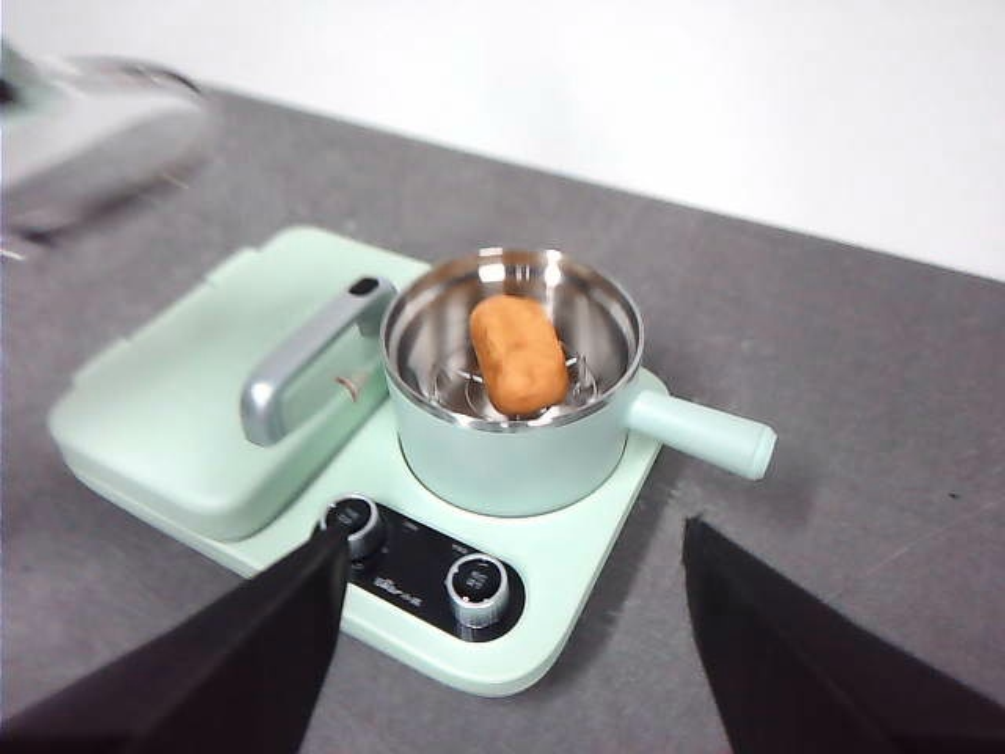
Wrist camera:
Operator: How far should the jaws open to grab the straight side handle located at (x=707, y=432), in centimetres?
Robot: 2.9 cm.
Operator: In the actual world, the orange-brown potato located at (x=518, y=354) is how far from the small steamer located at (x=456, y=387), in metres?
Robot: 0.064 m.
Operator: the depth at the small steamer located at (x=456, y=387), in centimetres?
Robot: 45.2 cm.
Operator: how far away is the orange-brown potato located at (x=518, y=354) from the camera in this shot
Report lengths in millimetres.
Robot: 406 mm.
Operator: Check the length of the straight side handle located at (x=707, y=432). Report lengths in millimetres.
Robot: 80 mm.
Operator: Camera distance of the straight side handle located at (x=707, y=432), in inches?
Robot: 15.4 in.
